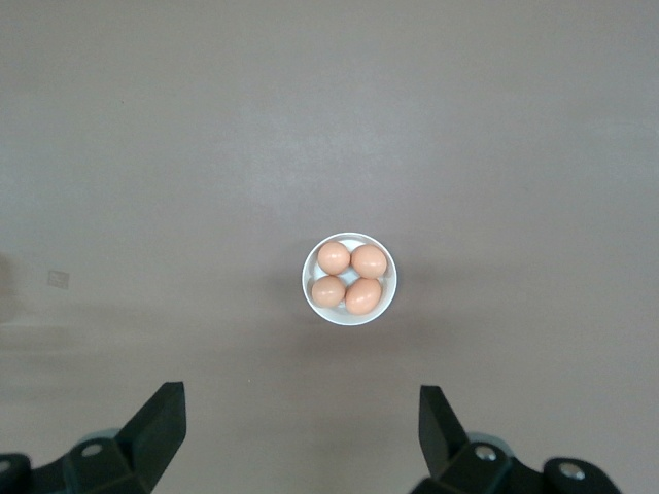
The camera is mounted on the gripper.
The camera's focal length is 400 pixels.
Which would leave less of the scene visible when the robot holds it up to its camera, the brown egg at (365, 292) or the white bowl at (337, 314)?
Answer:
the white bowl
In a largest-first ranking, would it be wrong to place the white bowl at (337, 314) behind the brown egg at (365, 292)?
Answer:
yes
